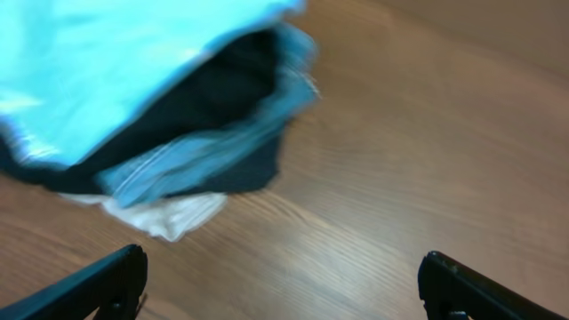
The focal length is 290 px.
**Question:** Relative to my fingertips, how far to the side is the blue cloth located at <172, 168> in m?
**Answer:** Left: 0.096 m.

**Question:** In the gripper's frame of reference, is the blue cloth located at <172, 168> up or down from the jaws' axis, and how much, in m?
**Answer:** Down: 0.042 m.

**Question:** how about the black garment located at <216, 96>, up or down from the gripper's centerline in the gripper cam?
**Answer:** Up.

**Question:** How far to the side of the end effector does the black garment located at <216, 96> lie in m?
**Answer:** Left: 0.050 m.

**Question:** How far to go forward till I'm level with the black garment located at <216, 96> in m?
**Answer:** ~0.142 m.

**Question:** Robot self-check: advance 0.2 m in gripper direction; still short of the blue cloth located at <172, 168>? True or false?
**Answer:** False.

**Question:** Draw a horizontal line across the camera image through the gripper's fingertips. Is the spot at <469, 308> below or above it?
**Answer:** Below.

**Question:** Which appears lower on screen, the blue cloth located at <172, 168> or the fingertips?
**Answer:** The fingertips.

